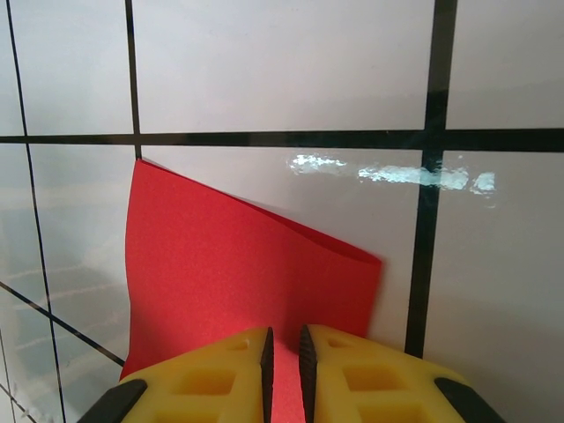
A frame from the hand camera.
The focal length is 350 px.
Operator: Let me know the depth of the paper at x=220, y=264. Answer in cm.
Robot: I'd estimate 10.8cm.
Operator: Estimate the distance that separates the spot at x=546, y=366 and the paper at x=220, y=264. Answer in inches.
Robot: ~3.2in
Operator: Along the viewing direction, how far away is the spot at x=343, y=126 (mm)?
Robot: Close to 79mm.
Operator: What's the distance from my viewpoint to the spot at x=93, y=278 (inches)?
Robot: I'd say 6.3in.
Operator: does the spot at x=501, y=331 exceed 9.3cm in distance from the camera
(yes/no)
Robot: no
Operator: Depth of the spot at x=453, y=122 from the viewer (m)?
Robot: 0.066m.
